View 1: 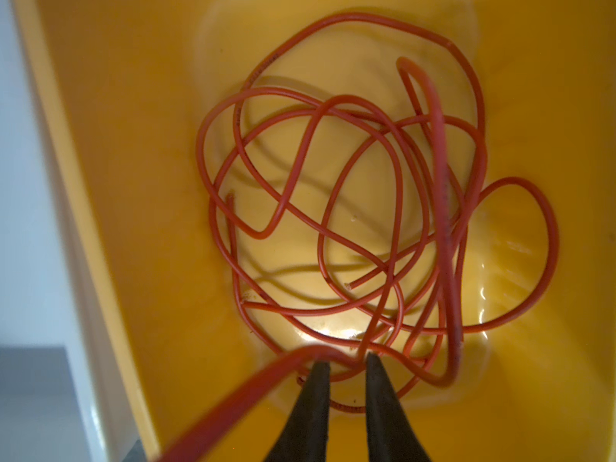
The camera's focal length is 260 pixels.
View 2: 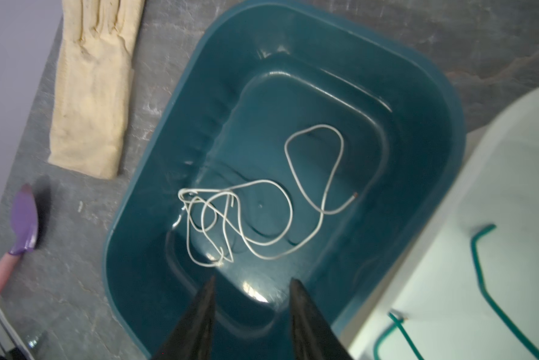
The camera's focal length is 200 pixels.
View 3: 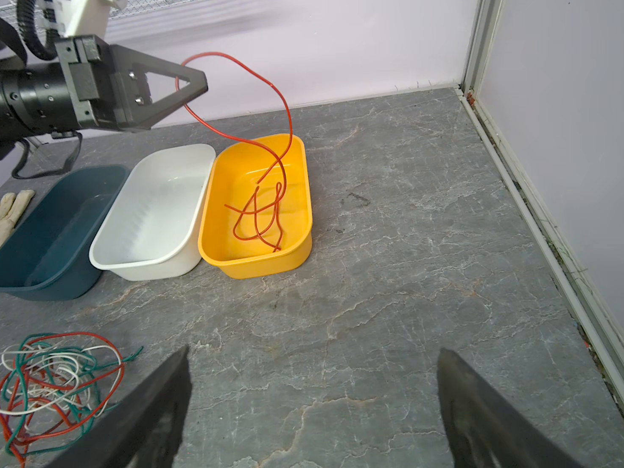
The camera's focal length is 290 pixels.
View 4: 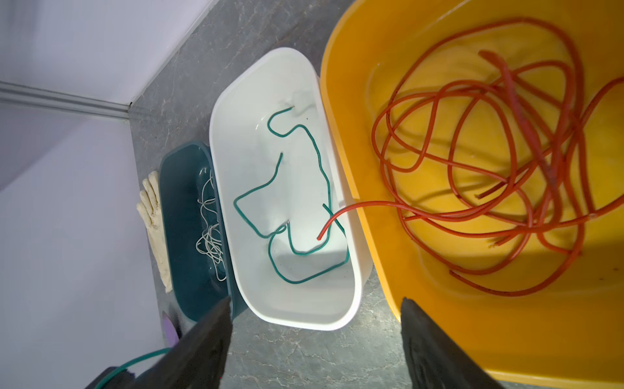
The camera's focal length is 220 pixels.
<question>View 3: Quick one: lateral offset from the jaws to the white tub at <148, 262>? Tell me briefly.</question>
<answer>22.3cm to the left.</answer>
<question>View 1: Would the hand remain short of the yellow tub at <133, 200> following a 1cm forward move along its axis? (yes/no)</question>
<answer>Yes</answer>
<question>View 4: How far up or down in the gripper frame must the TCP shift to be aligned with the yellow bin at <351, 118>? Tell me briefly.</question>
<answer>About 5.2cm up.</answer>
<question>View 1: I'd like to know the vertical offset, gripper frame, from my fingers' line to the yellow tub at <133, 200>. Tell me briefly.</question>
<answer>Go 5.3cm up.</answer>
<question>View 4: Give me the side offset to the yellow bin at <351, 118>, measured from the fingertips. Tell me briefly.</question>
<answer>3.4cm to the right, approximately.</answer>
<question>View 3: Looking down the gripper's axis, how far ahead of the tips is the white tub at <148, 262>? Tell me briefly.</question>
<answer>Approx. 25.5cm.</answer>
